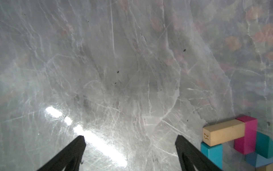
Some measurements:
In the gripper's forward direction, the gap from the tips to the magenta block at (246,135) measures 2.1 inches.
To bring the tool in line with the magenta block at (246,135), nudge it right.
